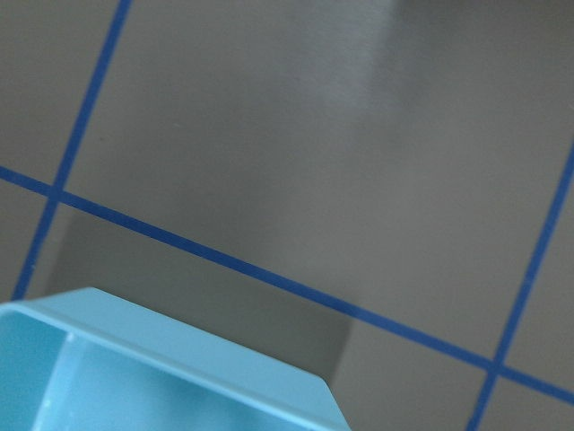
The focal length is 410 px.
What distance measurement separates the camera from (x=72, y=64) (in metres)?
0.345

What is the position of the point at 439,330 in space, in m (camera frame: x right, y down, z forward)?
(0.130, 0.100, 0.354)

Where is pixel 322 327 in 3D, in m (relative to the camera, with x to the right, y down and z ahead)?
(0.030, 0.097, 0.353)

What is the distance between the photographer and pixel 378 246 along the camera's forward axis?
1.152ft

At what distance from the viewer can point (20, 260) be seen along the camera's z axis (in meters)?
0.349

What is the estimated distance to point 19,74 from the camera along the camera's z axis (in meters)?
0.345

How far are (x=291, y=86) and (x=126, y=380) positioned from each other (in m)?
0.283

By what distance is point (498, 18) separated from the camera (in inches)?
13.64

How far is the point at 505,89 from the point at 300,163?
0.184 m

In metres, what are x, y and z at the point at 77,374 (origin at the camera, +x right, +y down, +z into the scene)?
(-0.175, 0.135, 0.345)

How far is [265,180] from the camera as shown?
34.9cm

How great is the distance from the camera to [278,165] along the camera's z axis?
349 mm

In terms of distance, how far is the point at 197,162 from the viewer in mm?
348

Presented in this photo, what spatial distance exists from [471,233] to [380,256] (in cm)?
7.9

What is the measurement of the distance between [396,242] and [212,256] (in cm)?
15.7

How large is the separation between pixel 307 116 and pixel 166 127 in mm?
118

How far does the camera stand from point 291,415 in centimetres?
24.5

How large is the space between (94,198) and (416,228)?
0.896ft
